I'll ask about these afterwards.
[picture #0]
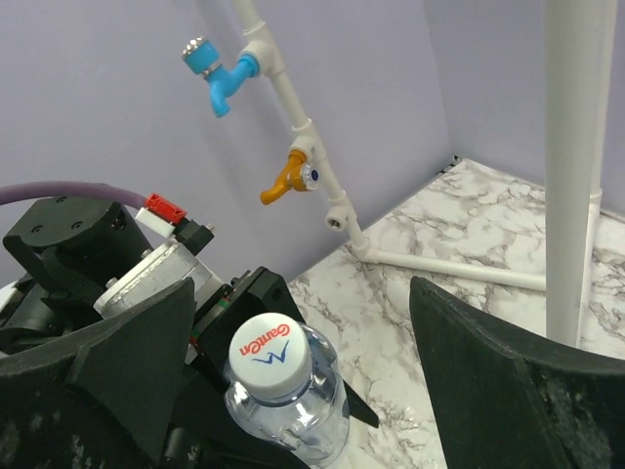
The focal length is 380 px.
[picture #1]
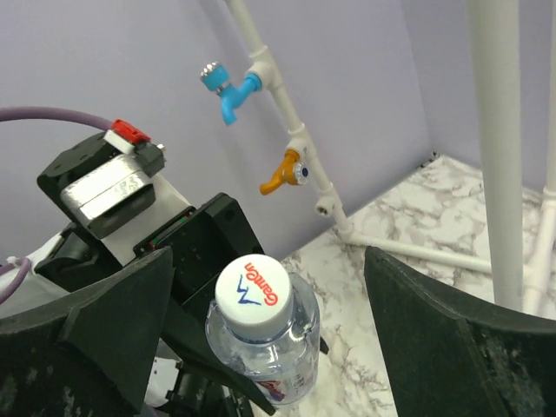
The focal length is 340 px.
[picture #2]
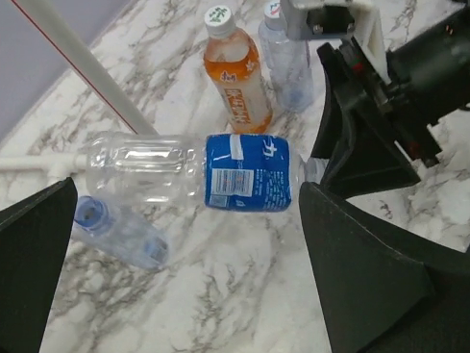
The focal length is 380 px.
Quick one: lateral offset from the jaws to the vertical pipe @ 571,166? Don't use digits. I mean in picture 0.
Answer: right: sixteen centimetres
